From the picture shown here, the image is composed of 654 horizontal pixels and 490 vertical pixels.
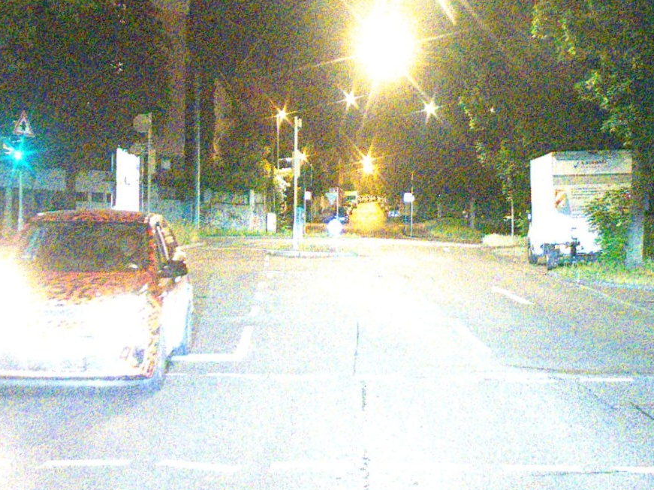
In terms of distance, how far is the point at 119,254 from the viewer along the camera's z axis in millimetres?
12973

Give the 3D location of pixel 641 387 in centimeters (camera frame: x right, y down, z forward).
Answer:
(282, 122, 1076)

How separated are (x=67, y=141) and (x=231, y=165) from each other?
26.3 metres

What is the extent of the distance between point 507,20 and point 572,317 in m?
30.6

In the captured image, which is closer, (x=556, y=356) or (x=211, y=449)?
(x=211, y=449)

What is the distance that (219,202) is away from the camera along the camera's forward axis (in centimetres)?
7126

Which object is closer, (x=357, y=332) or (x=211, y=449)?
(x=211, y=449)

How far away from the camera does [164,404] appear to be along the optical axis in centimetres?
972

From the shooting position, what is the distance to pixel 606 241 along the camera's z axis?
95.2ft

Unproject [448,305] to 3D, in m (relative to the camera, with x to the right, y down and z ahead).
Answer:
(2.04, 0.96, 20.30)

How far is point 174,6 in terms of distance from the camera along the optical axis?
72.8 metres

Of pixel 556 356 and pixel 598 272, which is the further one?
pixel 598 272

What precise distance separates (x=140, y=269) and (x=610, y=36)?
1812 centimetres

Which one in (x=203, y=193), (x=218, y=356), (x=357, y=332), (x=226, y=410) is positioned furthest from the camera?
(x=203, y=193)

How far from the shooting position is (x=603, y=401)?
1002cm

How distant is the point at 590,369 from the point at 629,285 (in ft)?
43.9

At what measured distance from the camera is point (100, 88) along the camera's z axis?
48991 mm

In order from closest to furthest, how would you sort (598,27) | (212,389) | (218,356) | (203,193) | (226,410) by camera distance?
1. (226,410)
2. (212,389)
3. (218,356)
4. (598,27)
5. (203,193)

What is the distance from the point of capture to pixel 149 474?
283 inches

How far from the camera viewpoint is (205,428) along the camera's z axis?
8.60 m

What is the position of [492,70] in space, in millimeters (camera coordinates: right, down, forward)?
(5922, -5949, 43100)

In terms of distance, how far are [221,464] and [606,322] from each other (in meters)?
11.0

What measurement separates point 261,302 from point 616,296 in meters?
7.10
